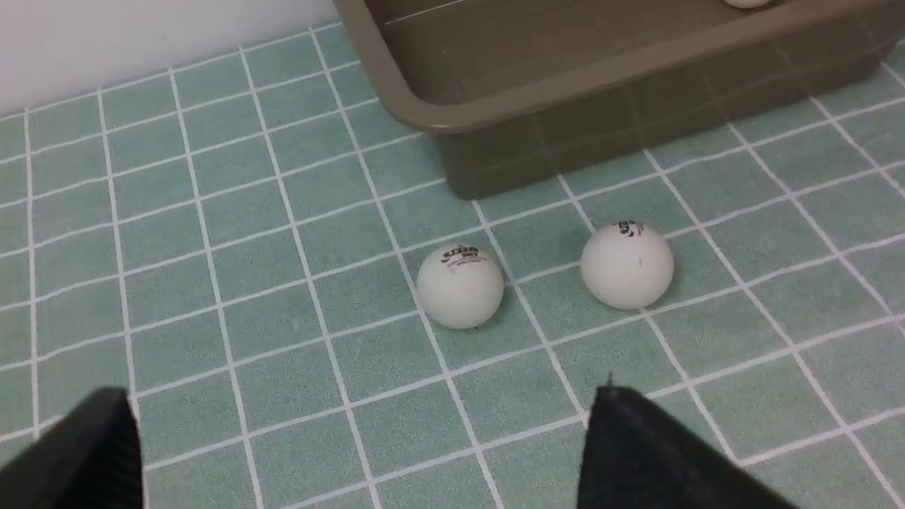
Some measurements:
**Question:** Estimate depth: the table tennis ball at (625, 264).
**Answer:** Roughly 15.8 inches from the viewpoint.

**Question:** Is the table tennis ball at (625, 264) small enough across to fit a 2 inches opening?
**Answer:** Yes

